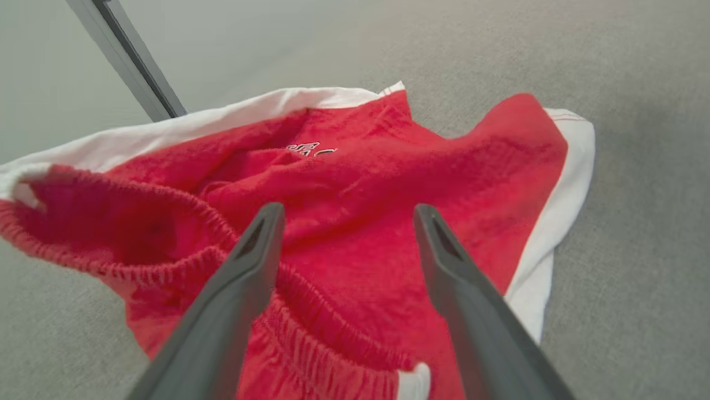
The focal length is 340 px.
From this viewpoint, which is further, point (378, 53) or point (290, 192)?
point (378, 53)

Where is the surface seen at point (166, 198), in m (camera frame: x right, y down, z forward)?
(-0.091, 0.000, 0.164)

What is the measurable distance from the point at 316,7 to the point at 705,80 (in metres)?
0.72

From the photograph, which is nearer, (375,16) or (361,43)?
(361,43)

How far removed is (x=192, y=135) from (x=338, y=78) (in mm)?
170

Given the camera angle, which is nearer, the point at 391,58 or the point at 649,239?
the point at 649,239

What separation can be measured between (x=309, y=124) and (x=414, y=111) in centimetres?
8.3

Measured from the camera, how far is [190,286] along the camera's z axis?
0.16 m

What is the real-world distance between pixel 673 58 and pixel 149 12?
2.280 ft

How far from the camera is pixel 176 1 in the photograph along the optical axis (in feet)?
1.86

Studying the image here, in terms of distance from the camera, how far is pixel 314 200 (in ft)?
0.62

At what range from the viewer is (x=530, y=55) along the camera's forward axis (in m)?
0.30

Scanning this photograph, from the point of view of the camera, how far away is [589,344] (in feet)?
0.46

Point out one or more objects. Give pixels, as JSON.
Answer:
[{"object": "waistband", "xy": [304, 304]}]

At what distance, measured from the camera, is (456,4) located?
41.6 cm

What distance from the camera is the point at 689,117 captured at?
214 millimetres

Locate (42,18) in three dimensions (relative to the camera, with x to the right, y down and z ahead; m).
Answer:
(-0.443, -0.257, 0.454)

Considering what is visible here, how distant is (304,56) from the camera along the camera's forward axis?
39.5 centimetres
